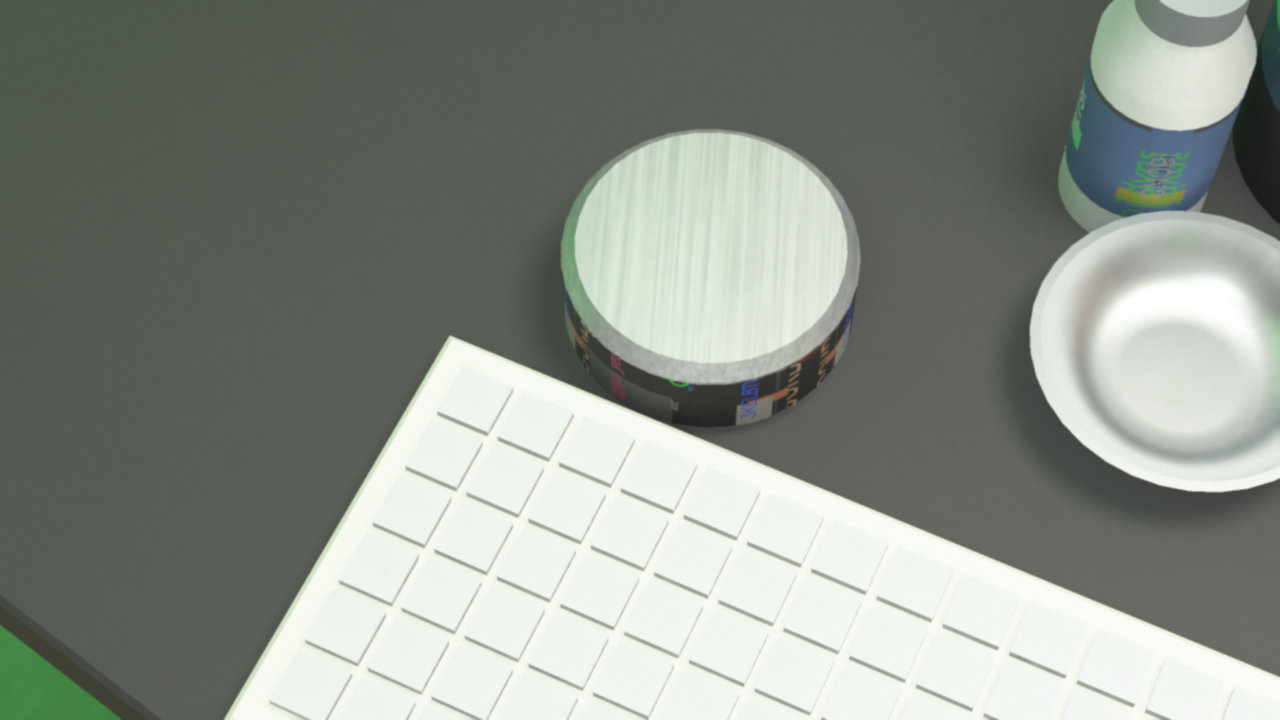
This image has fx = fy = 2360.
**please estimate depth for the can at pixel column 709, row 278
Report lengths in m. Leave out the unit.**
0.660

**Find the depth of the bowl at pixel column 1167, row 349. Report lengths in m. Leave out the unit.**
0.684

**Quick check: how far is the surface at column 613, row 350 from the bowl at pixel column 1167, row 349, in m? Leave out the unit.**
0.163

**Which is nearer to us in this shot, the surface at column 86, row 31 or the surface at column 977, row 570?**
surface at column 977, row 570

**What depth would a depth sensor at the camera report for the surface at column 25, row 594, in m? Leave out the unit.**
0.651

**What's the camera depth reading for the surface at column 613, row 350, in m? Leave out the unit.**
0.653

**Depth to the surface at column 1089, row 410, please. Report lengths in m. Leave out the unit.**
0.671

**What's the spatial distance between the surface at column 86, row 31 and the can at pixel column 709, row 278, in m? Leave out the unit.**
0.228

